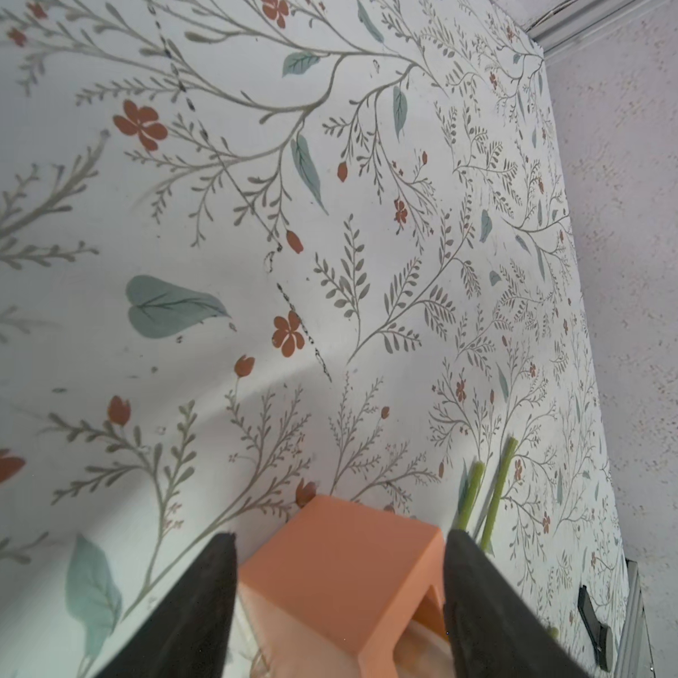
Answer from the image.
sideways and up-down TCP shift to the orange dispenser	0.0cm to the left, 1.1cm down.
